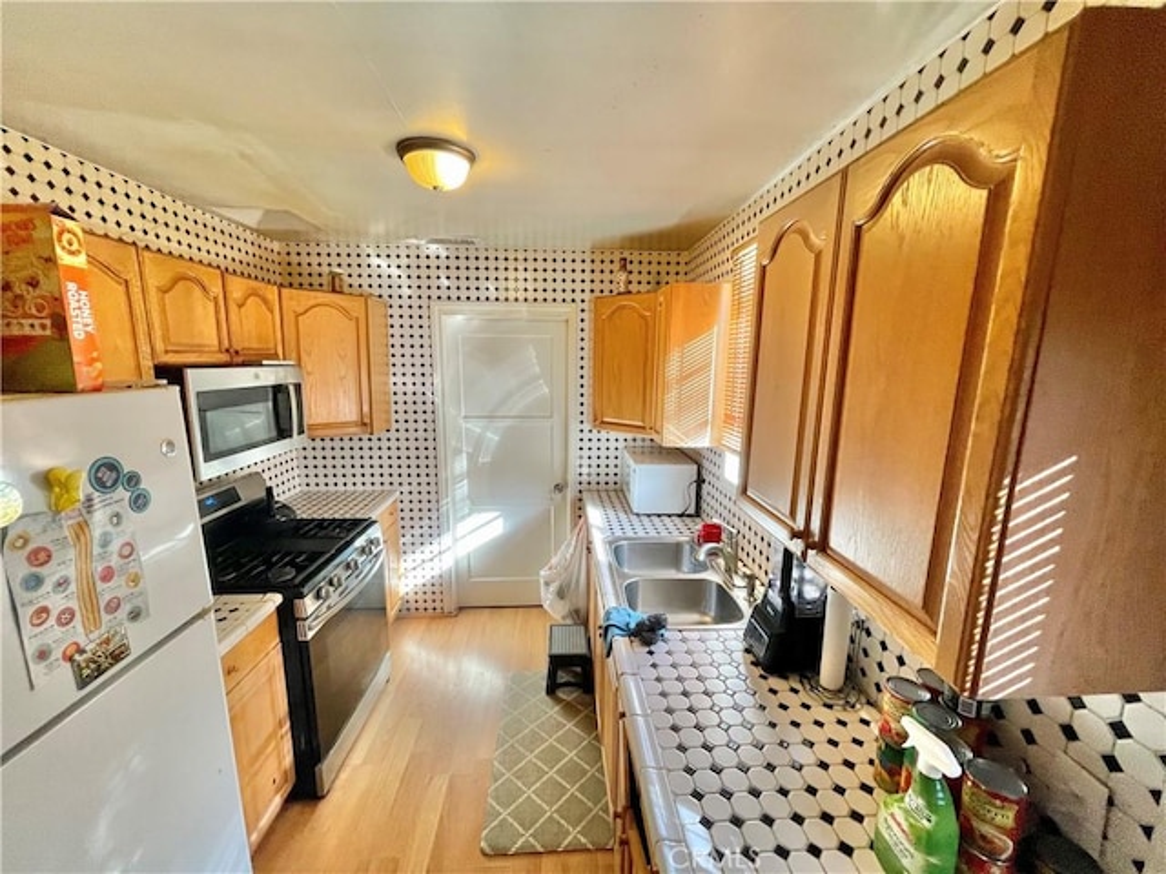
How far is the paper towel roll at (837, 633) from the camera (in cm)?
122.6
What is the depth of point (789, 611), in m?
1.30
